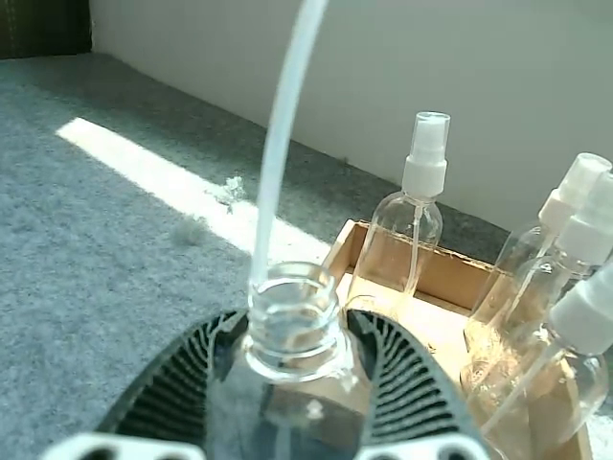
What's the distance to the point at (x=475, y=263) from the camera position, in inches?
12.3
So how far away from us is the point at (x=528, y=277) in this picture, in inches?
9.4
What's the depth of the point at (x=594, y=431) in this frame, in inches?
10.0
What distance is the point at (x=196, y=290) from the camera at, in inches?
11.2
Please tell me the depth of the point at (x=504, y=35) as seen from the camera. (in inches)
14.7
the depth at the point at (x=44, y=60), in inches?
22.9
